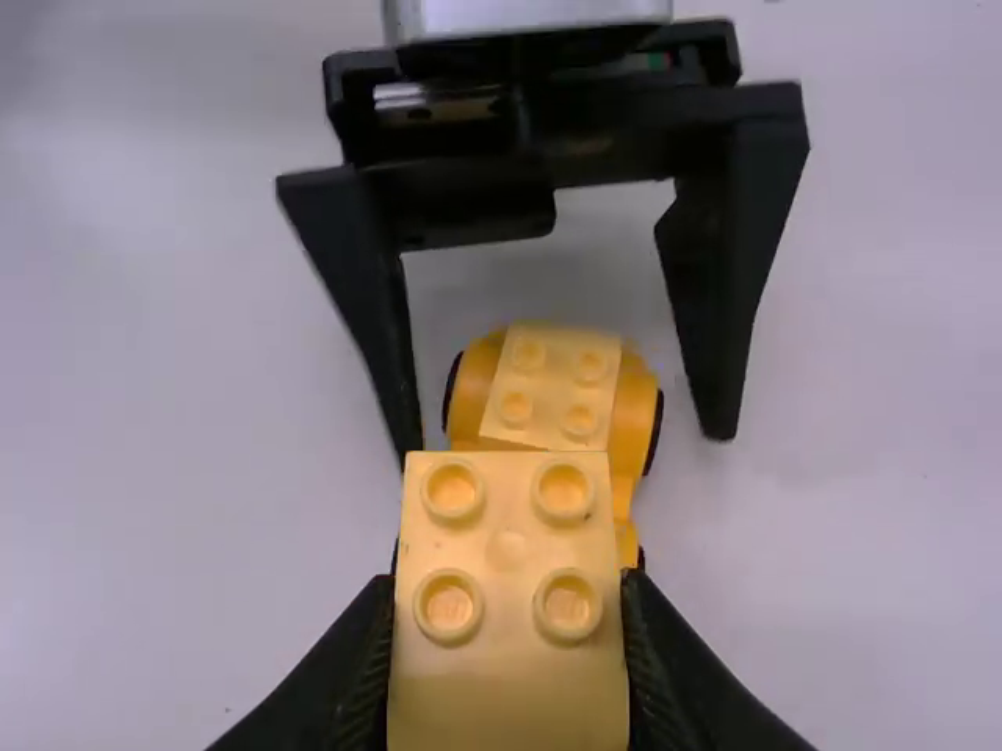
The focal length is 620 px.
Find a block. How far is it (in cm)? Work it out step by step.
Position in the image: (509, 664)
Edge pixels: (396, 600), (619, 600)
Size in the image = 619 - 396 = 223 px
Physical size ≈ 3.2 cm
Distance = focal length × physical size / size in the image = 620 × 3.2 / 223 = 8.9 cm
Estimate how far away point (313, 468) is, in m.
0.19
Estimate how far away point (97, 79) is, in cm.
30.2
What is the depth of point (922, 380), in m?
0.21
